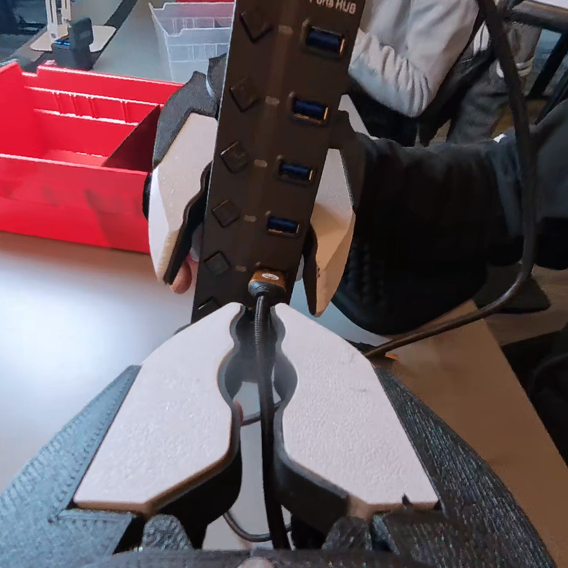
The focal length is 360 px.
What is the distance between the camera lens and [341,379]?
90mm

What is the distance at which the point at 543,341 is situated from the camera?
423 millimetres

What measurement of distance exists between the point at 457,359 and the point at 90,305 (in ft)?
1.170

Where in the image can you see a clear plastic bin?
(191,37)

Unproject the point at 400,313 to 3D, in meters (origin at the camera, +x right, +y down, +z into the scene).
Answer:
(0.111, 0.032, 0.355)

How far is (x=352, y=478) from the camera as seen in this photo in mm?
64

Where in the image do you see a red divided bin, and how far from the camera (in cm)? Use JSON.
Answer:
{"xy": [24, 164], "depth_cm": 32.7}

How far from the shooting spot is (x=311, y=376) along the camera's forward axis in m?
0.090

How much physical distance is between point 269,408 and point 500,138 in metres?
0.398

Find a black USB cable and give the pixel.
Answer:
(264, 392)

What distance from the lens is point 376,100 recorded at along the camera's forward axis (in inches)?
38.22

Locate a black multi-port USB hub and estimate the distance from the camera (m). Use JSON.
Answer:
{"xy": [287, 126], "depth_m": 0.145}

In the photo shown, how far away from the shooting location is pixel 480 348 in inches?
13.96

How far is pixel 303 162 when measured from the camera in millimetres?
150

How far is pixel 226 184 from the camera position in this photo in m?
0.151

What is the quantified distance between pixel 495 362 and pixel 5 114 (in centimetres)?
62.7

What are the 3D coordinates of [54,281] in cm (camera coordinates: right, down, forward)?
(-23.8, 0.0, 36.2)

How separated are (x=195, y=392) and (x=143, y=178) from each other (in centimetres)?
28.8
